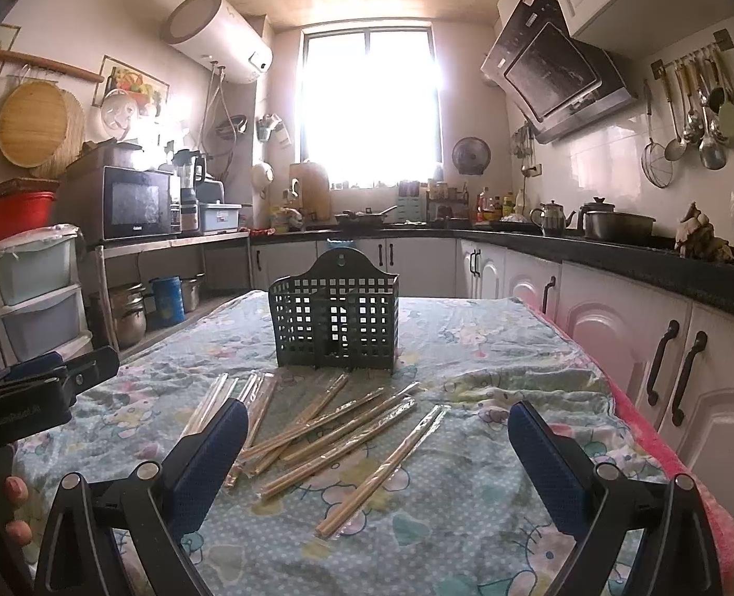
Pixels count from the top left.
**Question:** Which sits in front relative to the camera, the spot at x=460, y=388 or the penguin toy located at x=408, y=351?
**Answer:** I don't see the penguin toy anywhere in the frame.

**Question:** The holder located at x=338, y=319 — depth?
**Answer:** About 17.1 inches.

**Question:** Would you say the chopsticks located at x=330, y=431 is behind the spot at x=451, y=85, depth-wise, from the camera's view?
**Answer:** No.

